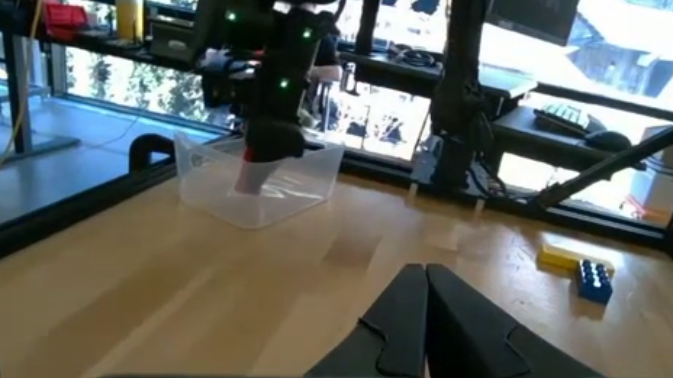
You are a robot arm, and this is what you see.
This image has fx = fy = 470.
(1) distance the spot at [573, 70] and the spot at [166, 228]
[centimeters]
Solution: They're about 329.4 centimeters apart.
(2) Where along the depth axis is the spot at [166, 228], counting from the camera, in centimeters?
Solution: Depth: 51.3 centimeters.
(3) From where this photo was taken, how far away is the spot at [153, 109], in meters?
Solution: Depth: 3.716 meters.
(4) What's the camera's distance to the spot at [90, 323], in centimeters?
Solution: I'd say 35.4 centimeters.
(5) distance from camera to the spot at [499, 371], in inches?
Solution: It's 2.3 inches away.
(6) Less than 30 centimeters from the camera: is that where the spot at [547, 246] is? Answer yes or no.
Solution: No.
